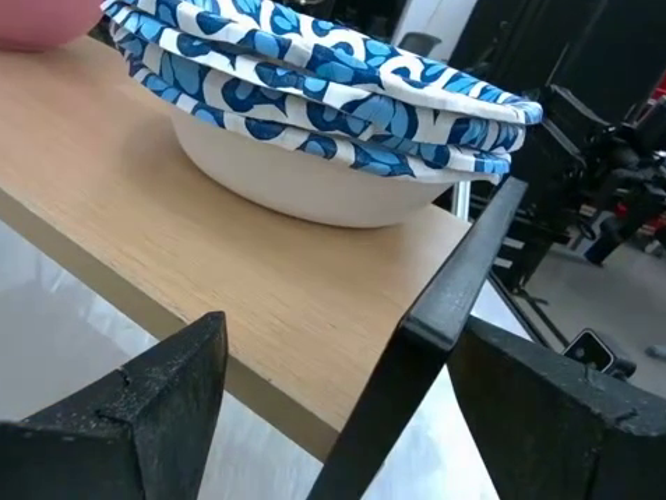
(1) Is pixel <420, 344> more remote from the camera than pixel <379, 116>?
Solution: no
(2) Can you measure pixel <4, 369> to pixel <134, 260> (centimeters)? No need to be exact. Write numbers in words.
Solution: sixteen centimetres
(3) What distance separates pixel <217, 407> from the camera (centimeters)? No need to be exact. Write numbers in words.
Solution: nine centimetres
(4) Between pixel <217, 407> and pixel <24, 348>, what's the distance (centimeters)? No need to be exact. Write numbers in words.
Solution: twenty-two centimetres
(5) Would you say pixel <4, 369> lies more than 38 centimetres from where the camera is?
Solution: no
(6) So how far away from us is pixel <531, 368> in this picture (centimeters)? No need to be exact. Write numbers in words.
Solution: eight centimetres
